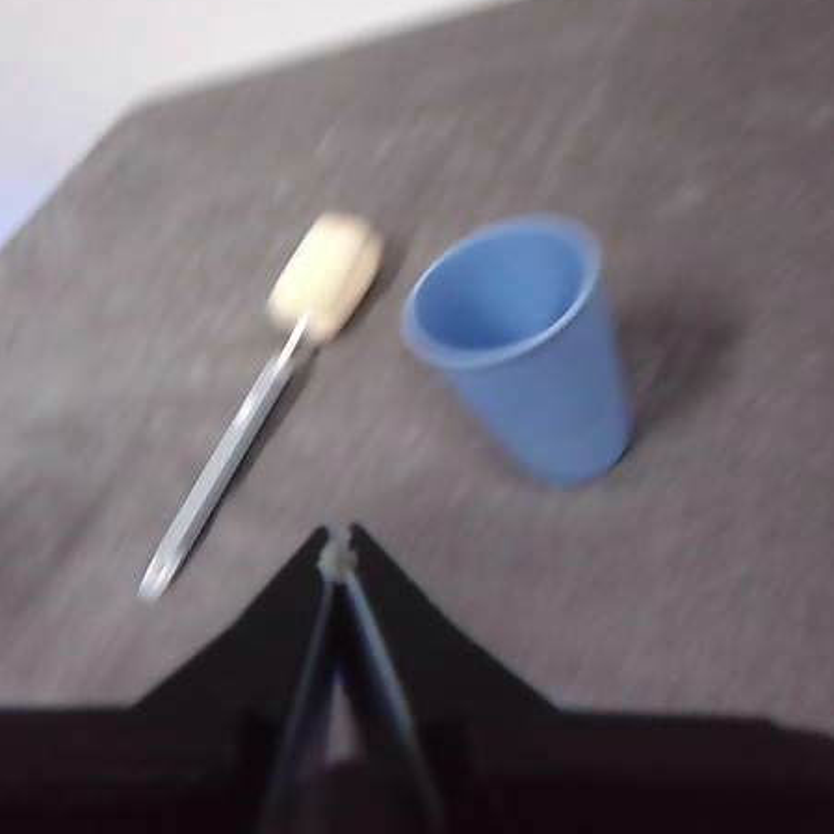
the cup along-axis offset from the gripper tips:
0.27 metres
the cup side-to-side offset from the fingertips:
right by 0.08 metres
